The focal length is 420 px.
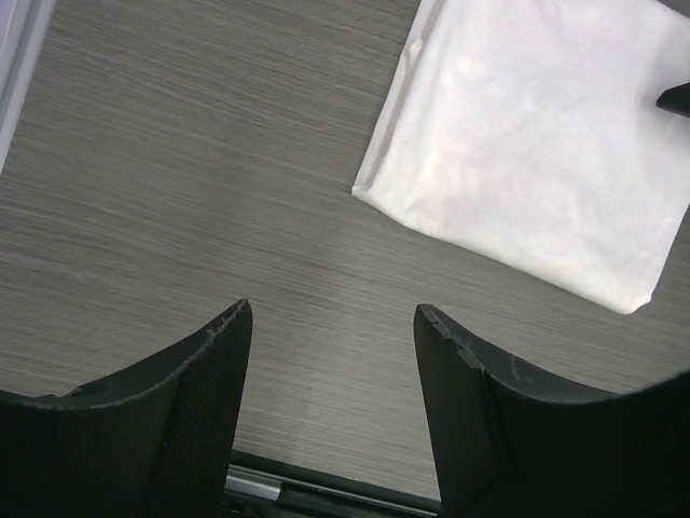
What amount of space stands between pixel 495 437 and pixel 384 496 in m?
0.315

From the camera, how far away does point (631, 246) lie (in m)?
0.343

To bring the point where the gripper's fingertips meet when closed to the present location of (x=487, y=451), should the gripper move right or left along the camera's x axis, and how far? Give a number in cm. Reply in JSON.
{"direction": "right", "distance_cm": 3.0}

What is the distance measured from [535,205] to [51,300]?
39.1 centimetres

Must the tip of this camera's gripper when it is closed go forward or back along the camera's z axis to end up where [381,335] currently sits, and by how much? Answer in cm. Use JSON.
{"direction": "forward", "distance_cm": 19.7}

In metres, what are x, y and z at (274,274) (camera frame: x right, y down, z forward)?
(-0.057, 0.011, 0.339)

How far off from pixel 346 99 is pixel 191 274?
0.618 ft

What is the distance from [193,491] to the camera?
8.8 cm

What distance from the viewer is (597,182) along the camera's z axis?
1.121 ft

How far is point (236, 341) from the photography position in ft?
0.414

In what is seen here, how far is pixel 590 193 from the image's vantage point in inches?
13.46

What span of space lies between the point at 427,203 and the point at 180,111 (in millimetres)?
211

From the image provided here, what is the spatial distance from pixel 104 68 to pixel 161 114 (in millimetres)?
57

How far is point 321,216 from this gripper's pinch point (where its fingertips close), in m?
0.202

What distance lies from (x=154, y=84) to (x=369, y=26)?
0.180 metres

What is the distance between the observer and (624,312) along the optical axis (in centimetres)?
33.5

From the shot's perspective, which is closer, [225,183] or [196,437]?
[196,437]

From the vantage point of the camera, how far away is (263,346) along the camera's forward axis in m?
0.338

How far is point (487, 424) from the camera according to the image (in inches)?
3.12

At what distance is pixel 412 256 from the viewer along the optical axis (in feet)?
1.146

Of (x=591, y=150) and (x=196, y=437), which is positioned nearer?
(x=196, y=437)

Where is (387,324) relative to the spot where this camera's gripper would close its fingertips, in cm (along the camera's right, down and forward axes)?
(3.7, 3.3, 19.7)

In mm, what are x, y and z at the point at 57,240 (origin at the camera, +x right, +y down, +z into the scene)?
(-223, -16, 324)

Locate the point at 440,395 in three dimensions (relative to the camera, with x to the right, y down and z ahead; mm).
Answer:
(26, 36, 115)
